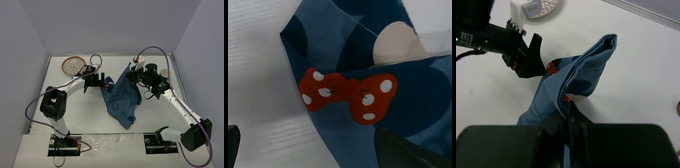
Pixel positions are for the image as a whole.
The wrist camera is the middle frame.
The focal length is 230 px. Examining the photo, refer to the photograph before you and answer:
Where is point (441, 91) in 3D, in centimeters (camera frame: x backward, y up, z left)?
(-21.3, -0.7, -8.8)

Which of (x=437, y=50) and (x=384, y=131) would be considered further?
(x=437, y=50)

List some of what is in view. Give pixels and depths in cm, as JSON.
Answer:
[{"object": "red polka-dot bow", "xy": [347, 92], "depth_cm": 19.0}]

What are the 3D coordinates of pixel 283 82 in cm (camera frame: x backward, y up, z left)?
(-18.8, 0.1, 4.6)

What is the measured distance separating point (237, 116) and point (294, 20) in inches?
3.52

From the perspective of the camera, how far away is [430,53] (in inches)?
9.19

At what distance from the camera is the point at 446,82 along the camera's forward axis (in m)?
0.21

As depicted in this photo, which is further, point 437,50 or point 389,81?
point 437,50

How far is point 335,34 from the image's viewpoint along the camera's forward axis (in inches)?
7.74

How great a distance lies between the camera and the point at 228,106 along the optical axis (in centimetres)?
17.6

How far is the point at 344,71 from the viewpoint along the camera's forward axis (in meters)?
0.20

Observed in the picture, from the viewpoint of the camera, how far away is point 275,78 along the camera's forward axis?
0.18 metres

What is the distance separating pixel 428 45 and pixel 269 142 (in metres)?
0.17

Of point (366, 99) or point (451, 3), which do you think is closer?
point (366, 99)

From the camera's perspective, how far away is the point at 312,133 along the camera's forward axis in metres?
0.20

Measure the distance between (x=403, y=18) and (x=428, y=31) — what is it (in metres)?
0.03

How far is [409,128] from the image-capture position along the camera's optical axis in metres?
0.21

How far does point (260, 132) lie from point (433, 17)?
187mm
